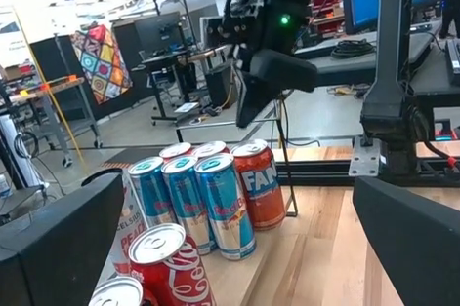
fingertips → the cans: 297 mm
